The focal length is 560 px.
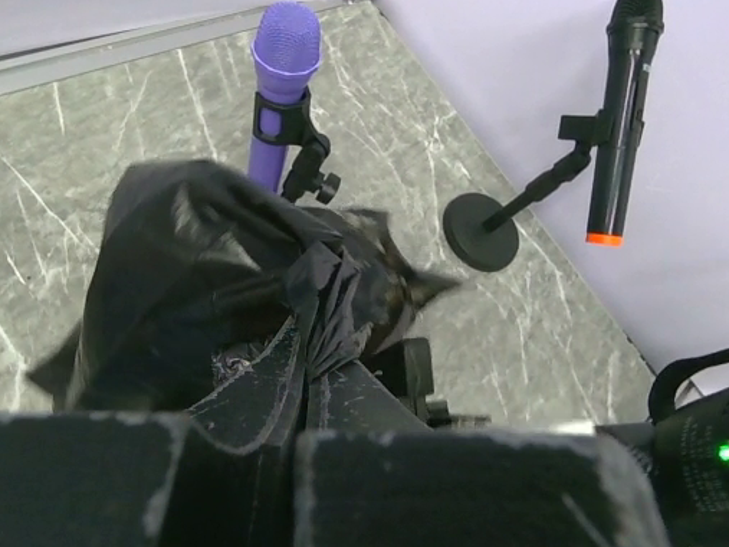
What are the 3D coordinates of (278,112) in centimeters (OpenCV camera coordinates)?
(-6.6, -12.2, 42.2)

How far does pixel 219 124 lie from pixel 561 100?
0.44 meters

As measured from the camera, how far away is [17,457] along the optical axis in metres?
0.03

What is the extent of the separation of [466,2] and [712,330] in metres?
0.55

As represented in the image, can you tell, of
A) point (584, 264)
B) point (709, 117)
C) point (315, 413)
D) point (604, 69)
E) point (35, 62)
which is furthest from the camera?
point (584, 264)

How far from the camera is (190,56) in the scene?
0.66 m

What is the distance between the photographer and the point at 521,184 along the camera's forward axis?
0.84 metres

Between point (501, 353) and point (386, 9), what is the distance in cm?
55.8

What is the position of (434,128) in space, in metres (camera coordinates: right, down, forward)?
(0.098, -0.203, 0.788)

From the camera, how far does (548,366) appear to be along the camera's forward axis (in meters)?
0.71

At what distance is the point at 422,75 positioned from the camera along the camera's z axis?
82.0cm

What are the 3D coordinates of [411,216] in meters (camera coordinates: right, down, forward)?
(0.059, -0.072, 0.710)

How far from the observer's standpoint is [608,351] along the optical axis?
2.507ft

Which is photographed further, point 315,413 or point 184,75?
point 184,75

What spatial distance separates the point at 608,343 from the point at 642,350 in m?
0.10

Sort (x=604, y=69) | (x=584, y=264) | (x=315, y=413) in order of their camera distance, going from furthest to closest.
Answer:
(x=584, y=264) → (x=604, y=69) → (x=315, y=413)

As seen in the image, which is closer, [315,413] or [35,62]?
[315,413]

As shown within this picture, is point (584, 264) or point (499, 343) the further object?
point (584, 264)

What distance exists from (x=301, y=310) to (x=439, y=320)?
0.55 metres

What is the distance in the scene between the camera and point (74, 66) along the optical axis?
59.4 cm

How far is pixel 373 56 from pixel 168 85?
0.30 metres

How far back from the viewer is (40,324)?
1.601 feet

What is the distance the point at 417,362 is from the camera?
0.20 metres
